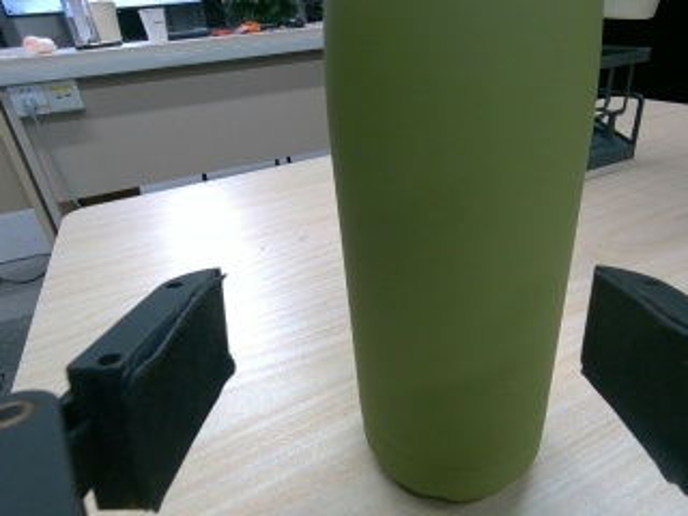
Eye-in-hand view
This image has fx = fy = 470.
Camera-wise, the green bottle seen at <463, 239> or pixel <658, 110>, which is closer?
green bottle seen at <463, 239>
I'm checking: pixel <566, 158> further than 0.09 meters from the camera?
yes
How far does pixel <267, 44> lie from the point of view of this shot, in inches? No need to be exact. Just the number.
59
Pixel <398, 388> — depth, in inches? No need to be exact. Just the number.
6
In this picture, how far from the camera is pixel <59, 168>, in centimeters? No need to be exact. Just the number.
147
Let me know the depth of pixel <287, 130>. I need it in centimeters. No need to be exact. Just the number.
170
